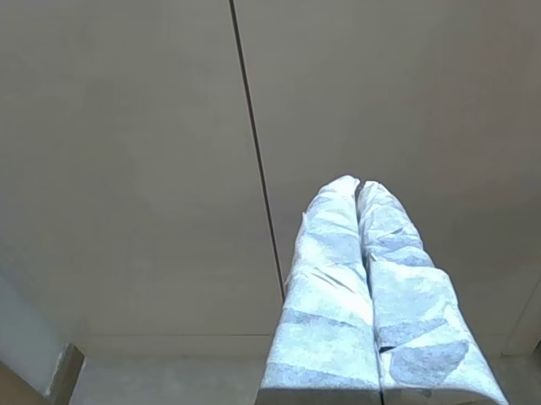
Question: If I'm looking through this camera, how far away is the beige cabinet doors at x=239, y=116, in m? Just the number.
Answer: 0.65

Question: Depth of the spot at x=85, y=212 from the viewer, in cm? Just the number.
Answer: 81

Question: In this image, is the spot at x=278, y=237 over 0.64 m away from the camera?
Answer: Yep

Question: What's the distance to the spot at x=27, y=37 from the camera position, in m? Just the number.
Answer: 0.59

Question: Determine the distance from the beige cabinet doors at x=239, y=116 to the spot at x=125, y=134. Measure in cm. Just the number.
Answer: 15

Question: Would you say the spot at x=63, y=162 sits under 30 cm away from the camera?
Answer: Nope

